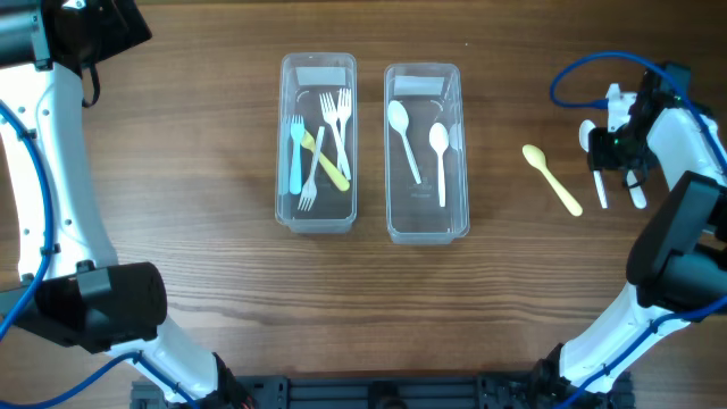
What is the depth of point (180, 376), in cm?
60.9
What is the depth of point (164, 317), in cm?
50.8
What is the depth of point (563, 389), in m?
0.678
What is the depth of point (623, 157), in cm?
80.2
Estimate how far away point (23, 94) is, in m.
0.425
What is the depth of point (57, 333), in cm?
45.5
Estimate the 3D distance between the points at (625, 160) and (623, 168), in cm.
3.1
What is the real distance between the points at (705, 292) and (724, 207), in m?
0.086
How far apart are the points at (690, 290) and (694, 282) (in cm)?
0.9
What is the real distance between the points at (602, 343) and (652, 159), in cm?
37.1
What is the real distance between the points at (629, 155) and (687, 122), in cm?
17.3
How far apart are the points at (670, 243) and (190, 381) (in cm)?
54.8
